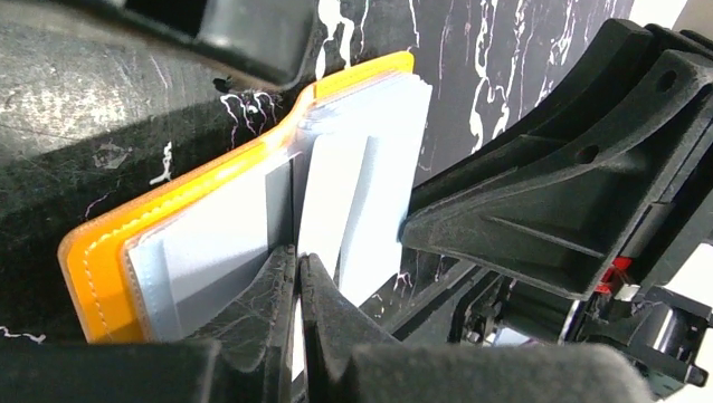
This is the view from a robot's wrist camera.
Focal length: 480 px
The point at (608, 90) appears at a camera distance of 20.6 centimeters.
The depth of the point at (265, 308) is 9.6 centimeters.
The z-distance from the camera to the point at (355, 299) is 20.9 centimeters.
From where the picture was taken, the point at (287, 198) is about 14.3 centimeters away.
The point at (472, 76) and the point at (568, 63) differ in depth, and the closer of them is the point at (472, 76).
The point at (684, 339) is at a depth of 39.1 centimeters.
